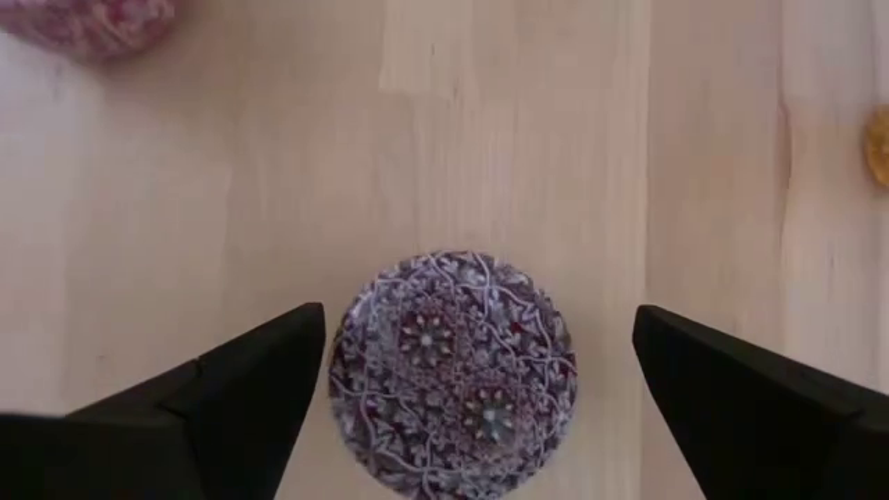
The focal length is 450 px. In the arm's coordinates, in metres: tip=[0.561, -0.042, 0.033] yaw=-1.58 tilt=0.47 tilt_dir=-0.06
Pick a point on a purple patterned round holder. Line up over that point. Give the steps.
Purple patterned round holder: pixel (452, 368)
Going straight down, the gripper lands at: (486, 324)
Gap right in the picture ≈ -0.009 m
Gap up in the picture ≈ -0.010 m
Picture right, in the arm's axes = (cos(yaw), sin(yaw)) = (cos(-1.58), sin(-1.58)) = (-0.009, -1.000)
Picture up, in the arm's axes = (-sin(yaw), cos(yaw)) = (1.000, -0.009)
Move = gap right × picture right + gap up × picture up = -0.009 × (-0.009, -1.000) + (-0.010) × (1.000, -0.009) = (-0.010, 0.009) m
New position = tip + move = (0.561, -0.042) + (-0.010, 0.009) = (0.551, -0.033) m
Length of the move = √((-0.010)² + 0.009²) = 0.013 m
Lined up already (within 0.02 m)? 0.013 < 0.02, so yes
